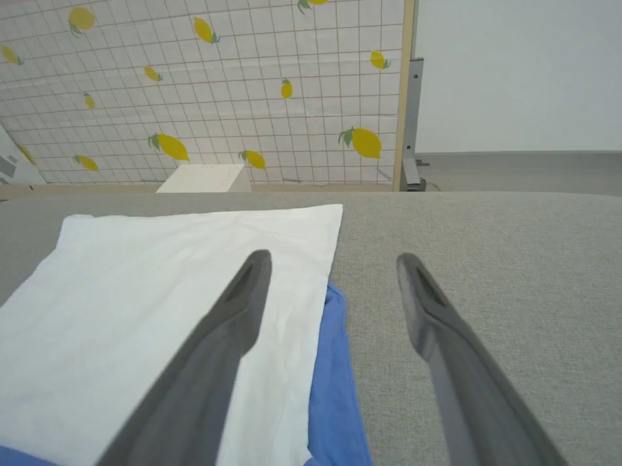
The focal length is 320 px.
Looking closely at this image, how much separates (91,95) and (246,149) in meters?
0.46

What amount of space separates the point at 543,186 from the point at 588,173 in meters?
0.18

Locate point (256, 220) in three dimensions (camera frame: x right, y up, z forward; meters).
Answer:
(-0.066, 0.015, 0.393)

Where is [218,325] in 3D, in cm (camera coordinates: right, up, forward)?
(-2.2, -2.2, 7.8)

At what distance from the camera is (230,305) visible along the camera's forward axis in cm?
8.5

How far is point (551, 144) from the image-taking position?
37.13 inches

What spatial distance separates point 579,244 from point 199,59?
86.9 cm

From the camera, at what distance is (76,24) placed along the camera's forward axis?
0.79 meters

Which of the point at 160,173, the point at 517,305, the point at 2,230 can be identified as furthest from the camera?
the point at 160,173

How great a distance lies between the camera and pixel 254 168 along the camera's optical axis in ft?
3.28

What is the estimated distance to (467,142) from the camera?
98.3 cm

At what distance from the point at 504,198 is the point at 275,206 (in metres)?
0.29

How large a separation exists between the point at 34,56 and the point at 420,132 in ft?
3.67

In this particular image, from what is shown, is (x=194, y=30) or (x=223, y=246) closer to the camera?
(x=223, y=246)

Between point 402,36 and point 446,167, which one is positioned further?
point 446,167

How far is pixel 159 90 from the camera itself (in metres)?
0.88

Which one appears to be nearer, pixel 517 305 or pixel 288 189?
pixel 517 305

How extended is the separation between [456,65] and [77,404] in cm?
101.2

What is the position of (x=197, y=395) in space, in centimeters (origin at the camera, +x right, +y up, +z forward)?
(-2.2, -3.2, 6.3)

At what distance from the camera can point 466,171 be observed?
1061 millimetres

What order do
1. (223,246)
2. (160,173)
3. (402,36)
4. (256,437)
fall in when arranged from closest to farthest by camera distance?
(256,437) < (223,246) < (402,36) < (160,173)

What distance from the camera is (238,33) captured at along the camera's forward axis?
2.466 feet

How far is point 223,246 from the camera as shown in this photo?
1.183 feet
